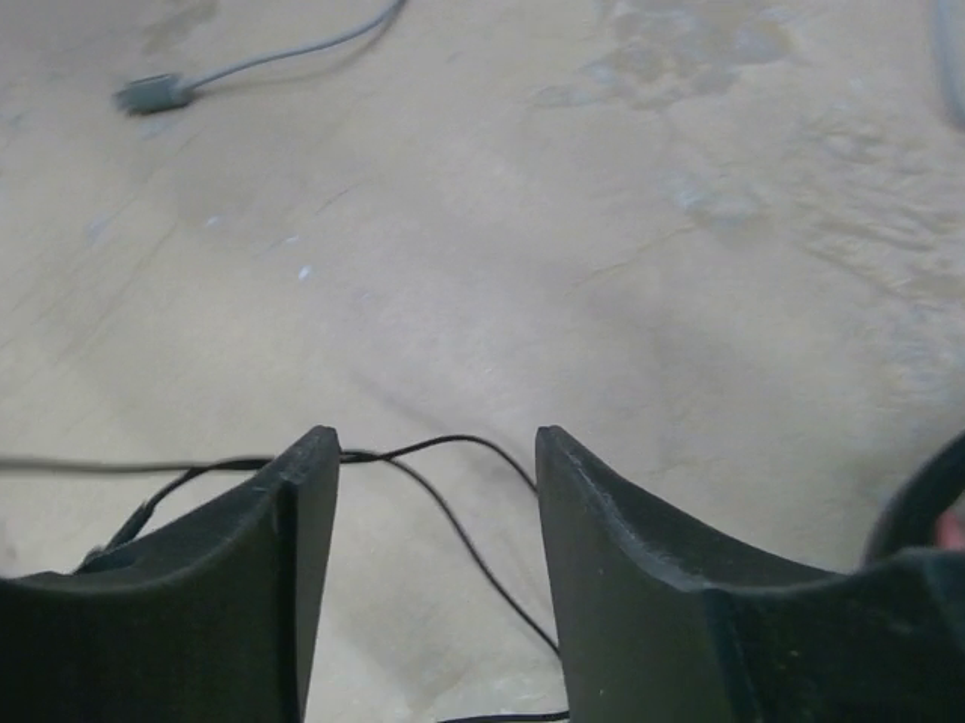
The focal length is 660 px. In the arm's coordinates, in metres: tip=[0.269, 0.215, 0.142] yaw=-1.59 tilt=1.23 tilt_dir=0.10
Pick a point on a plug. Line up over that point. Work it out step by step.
Plug: at (157, 94)
Where the gripper would land: (543, 503)
Offset right in the picture ≈ -0.213 m
Offset up in the picture ≈ 0.245 m
Picture right, in the arm's axes = (cos(yaw), sin(yaw)) = (cos(-1.59), sin(-1.59)) = (-0.019, -1.000)
Picture up, in the arm's axes = (-sin(yaw), cos(yaw)) = (1.000, -0.019)
Move = offset right * picture right + offset up * picture up = -0.213 * (-0.019, -1.000) + 0.245 * (1.000, -0.019) = (0.249, 0.208) m
Target = tip + move = (0.269, 0.215) + (0.249, 0.208) = (0.518, 0.423) m
Distance to move = sqrt(0.249^2 + 0.208^2) = 0.324 m
Already lined up (within 0.02 m)? 0.324 >= 0.02, so no
